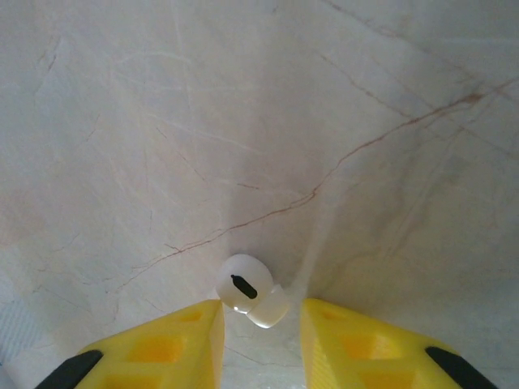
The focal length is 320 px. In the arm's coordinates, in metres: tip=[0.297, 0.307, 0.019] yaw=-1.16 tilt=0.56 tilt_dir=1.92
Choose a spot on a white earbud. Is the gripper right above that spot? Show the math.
White earbud: pixel (246, 288)
Spot straight below the gripper: (265, 310)
Error right in the image ≈ -0.005 m
Error up in the image ≈ 0.008 m
Image right, in the arm's axes = (cos(yaw), sin(yaw)) = (cos(-1.16), sin(-1.16)) = (0.399, -0.917)
Image up, in the arm's axes = (-sin(yaw), cos(yaw)) = (0.917, 0.399)
Move = error right * image right + error up * image up = -0.005 * (0.399, -0.917) + 0.008 * (0.917, 0.399) = (0.005, 0.008) m
New position = tip + move = (0.297, 0.307) + (0.005, 0.008) = (0.302, 0.315) m
Length of the move = sqrt(0.005^2 + 0.008^2) = 0.009 m
Lined up (within 0.02 m)? 0.009 < 0.02, so yes
